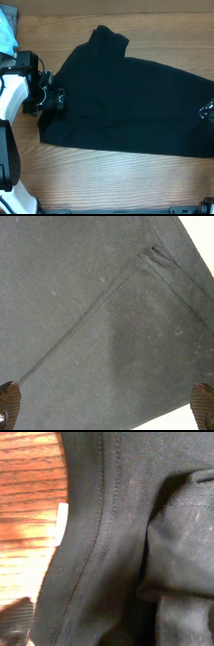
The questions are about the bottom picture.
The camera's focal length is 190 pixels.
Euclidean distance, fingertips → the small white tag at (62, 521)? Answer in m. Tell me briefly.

About 0.058 m from the small white tag at (62, 521).

